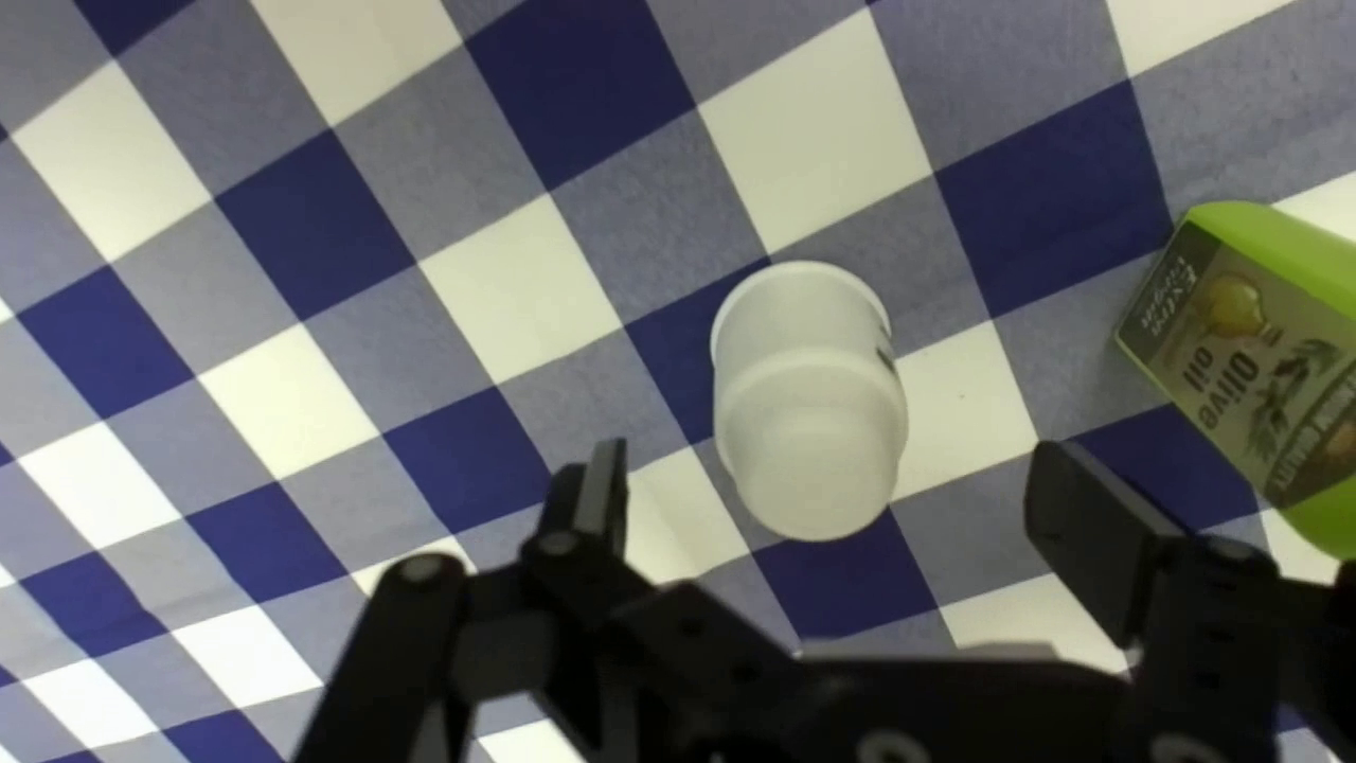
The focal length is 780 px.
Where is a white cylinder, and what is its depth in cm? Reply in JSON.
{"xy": [809, 425], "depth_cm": 14.6}
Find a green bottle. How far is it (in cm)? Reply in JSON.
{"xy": [1267, 365], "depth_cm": 13.5}
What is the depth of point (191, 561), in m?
0.278
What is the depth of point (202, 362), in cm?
24.2
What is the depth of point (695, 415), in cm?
22.5
